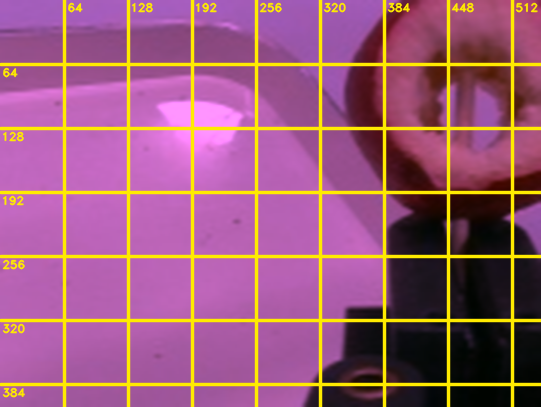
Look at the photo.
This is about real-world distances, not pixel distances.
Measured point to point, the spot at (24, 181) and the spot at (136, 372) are 67 millimeters apart.
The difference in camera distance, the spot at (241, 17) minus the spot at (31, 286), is 119 millimeters.
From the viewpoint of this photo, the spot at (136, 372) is 170 millimeters away.
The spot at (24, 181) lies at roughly 205 millimeters from the camera.
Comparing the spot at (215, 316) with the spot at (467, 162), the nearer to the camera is the spot at (467, 162).
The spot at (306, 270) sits 204 millimeters from the camera.
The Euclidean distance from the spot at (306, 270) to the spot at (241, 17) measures 137 millimeters.
